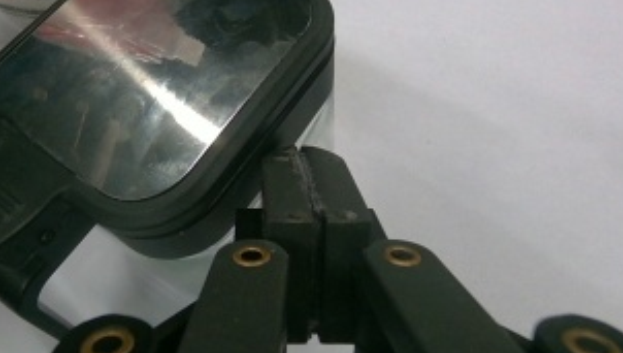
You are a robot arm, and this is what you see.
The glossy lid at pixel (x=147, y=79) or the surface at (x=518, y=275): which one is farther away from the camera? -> That would be the surface at (x=518, y=275).
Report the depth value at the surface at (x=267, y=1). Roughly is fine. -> Approximately 10 cm.
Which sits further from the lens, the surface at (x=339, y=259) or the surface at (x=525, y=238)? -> My answer is the surface at (x=525, y=238).
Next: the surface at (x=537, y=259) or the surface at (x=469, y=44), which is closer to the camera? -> The surface at (x=537, y=259) is nearer.
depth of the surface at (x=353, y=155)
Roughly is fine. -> Around 18 cm.
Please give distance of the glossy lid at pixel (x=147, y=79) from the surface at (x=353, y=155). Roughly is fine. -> ~11 cm
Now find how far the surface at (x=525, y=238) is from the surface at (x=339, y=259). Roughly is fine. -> approx 11 cm
